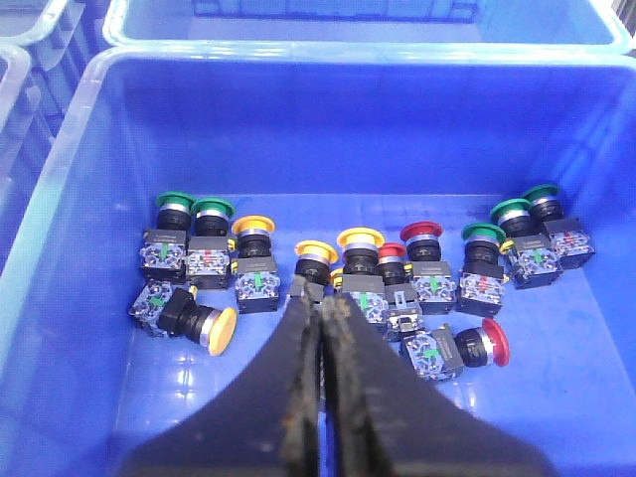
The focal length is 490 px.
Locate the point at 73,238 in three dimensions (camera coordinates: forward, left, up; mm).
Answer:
(291, 146, -13)

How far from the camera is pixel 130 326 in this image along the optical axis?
38.5 centimetres

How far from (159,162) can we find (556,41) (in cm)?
40.0

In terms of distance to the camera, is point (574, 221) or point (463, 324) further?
point (574, 221)

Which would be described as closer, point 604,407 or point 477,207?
point 604,407

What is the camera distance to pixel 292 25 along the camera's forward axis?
0.675 m

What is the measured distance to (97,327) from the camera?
12.80 inches

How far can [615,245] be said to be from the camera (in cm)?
41.0

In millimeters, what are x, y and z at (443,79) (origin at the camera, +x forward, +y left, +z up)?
(381, -97, 107)

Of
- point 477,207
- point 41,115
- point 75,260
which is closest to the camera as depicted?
point 75,260

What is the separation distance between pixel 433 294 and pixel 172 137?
25.6 cm

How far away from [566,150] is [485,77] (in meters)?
0.129

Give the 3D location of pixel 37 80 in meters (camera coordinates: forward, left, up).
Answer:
(0.372, 0.213, 0.103)

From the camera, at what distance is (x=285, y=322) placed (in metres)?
0.107

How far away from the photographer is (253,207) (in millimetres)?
475

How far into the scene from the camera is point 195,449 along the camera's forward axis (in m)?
0.056

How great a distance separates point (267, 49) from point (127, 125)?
12.4cm

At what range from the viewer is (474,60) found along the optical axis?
0.374 m

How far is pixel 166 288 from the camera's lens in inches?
15.27

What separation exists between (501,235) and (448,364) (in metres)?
0.134

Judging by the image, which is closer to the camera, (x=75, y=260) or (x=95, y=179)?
(x=75, y=260)

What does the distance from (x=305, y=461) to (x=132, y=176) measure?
1.205 ft

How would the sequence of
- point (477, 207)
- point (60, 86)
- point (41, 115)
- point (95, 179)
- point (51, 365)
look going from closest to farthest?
point (51, 365), point (95, 179), point (41, 115), point (60, 86), point (477, 207)
